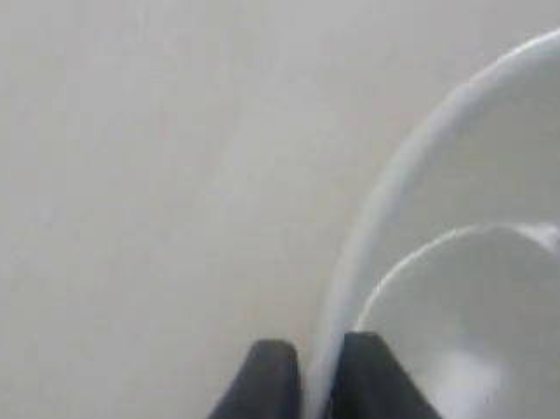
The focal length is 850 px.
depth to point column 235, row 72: 19 cm
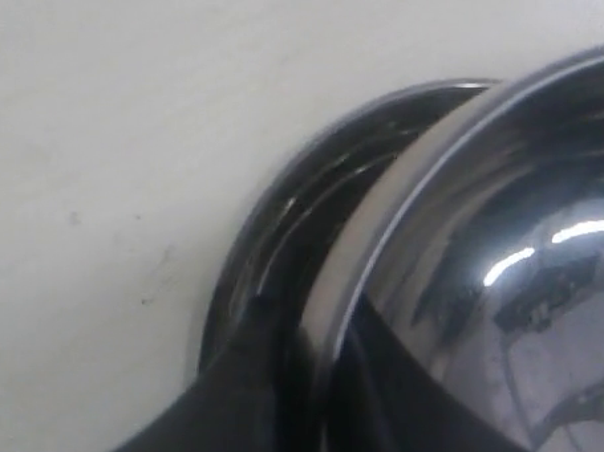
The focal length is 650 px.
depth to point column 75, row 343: 19 cm
